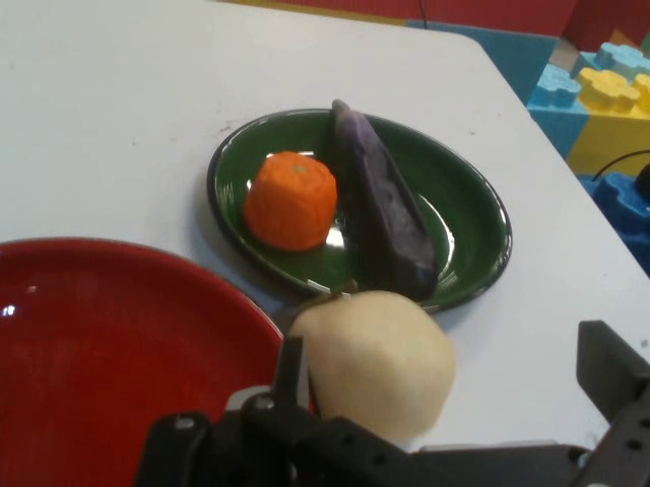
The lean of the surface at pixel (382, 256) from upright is 11 deg.
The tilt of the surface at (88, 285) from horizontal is 39 deg.
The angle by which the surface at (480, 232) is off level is 47 deg.
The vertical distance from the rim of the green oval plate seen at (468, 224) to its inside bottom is 31 mm.
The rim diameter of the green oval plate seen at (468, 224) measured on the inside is 214 mm.
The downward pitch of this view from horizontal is 42 deg.
